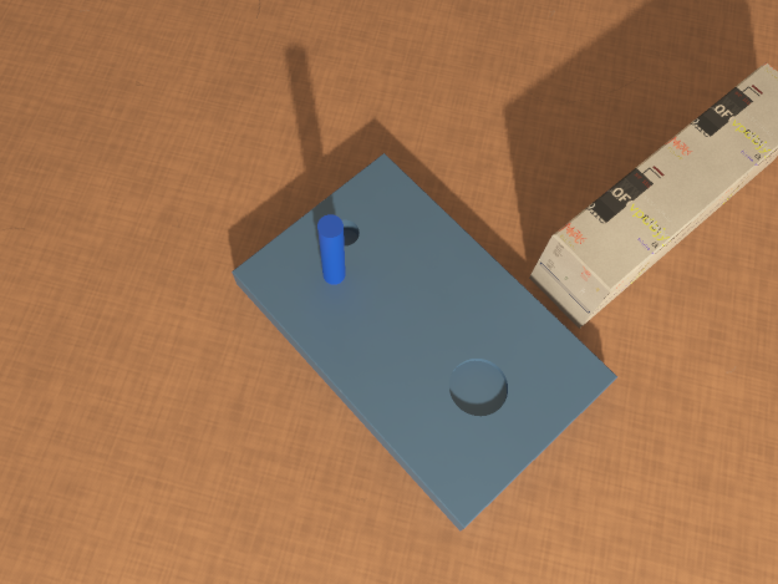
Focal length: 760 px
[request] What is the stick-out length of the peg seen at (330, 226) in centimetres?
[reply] 4.6 cm
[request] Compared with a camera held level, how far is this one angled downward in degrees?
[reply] 68 deg
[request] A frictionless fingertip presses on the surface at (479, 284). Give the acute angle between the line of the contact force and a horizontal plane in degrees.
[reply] 90 deg
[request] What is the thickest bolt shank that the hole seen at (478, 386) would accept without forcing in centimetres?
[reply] 2.4 cm
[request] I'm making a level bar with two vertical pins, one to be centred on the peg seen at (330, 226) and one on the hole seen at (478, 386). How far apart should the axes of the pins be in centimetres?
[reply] 7.6 cm
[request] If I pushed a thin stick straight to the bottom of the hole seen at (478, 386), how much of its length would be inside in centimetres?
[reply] 0.3 cm
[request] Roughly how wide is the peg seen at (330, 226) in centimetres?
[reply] 1.0 cm
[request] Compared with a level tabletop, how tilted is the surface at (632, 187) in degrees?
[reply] 0 deg
